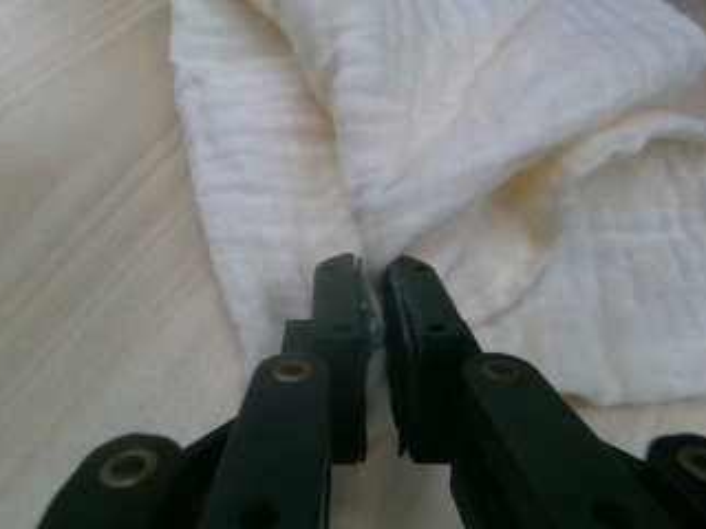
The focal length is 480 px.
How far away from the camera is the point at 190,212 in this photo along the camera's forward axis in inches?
4.71

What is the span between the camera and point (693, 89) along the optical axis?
173 mm

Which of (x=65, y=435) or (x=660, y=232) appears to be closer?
(x=65, y=435)

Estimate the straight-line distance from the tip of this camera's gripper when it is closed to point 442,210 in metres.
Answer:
0.027

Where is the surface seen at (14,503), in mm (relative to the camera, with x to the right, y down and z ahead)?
(-68, 48, 92)

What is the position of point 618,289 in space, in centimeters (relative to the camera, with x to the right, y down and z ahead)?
(6.1, 0.6, 11.4)

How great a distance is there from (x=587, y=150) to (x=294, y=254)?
0.227 feet

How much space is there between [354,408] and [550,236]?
6.4 centimetres

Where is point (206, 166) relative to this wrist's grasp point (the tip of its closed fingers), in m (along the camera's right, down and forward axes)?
(-0.039, -0.032, 0.002)

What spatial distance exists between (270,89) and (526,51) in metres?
0.069

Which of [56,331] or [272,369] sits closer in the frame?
[272,369]

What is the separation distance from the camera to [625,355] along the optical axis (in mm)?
106

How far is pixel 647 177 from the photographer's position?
5.01 inches

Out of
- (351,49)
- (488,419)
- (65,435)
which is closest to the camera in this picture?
(488,419)

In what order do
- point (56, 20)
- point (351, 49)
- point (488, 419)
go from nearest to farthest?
point (488, 419), point (351, 49), point (56, 20)

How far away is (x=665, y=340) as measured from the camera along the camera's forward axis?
0.110m

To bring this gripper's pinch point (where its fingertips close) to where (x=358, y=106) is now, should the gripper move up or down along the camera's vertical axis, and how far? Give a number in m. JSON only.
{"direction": "up", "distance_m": 0.045}

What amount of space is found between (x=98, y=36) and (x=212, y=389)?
0.116 m

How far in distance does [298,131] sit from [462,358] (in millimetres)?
76

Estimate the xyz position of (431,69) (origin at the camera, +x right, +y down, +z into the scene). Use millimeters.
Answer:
(21, -53, 132)

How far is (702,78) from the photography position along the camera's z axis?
0.580 feet

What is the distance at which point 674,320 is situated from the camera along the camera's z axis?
0.368 feet

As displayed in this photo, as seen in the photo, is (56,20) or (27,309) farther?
(56,20)

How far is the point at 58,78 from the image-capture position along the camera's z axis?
0.135 meters

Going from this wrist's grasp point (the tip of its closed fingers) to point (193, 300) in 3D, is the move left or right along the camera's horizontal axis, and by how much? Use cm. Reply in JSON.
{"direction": "left", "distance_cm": 4.2}

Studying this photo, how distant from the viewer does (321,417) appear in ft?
0.200

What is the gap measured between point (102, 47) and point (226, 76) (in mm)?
45
